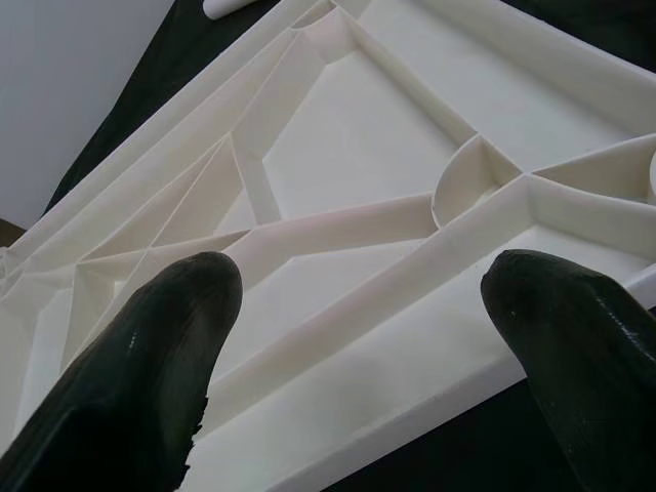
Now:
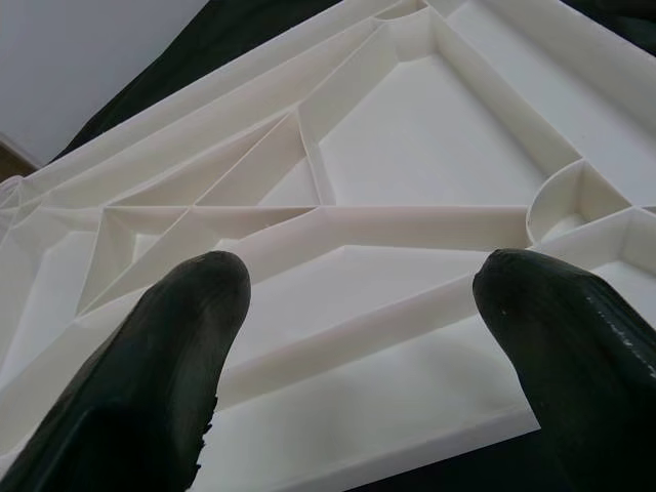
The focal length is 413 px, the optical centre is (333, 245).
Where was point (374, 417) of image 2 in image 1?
[327, 420]
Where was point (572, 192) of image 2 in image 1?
[479, 166]
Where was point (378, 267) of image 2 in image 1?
[322, 273]
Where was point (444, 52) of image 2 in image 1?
[362, 47]
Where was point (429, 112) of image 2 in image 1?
[355, 109]
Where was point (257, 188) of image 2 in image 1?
[208, 217]
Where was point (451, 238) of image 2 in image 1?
[380, 232]
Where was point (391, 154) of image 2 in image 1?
[325, 158]
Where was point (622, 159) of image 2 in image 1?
[527, 122]
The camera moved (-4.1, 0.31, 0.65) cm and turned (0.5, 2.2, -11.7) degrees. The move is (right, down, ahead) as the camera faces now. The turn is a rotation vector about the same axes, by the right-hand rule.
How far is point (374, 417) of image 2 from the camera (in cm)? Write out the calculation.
In image 1: (327, 420)
Lens distortion: small
With the camera's turn undone = (327, 420) rotated by (-0.5, -2.2, 11.7) degrees = (275, 418)
Shift in x = 275 - 374 = -99 px
Pixels from centre = 275 - 333 = -58 px
Depth = (focal length * move right - pixels from centre * move ahead) / shift = (413 * (-4.1) - (-58) * 0.65) / (-99) = (-1693.3 - (-37.7)) / (-99) = -1655.6 / (-99) = 16.7 cm
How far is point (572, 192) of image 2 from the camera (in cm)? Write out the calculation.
In image 1: (479, 166)
Lens distortion: small
With the camera's turn undone = (479, 166) rotated by (-0.5, -2.2, 11.7) degrees = (474, 200)
Shift in x = 474 - 572 = -98 px
Pixels from centre = 474 - 333 = 141 px
Depth = (focal length * move right - pixels from centre * move ahead) / shift = (413 * (-4.1) - 141 * 0.65) / (-98) = (-1693.3 - 91.65) / (-98) = -1784.95 / (-98) = 18.2 cm
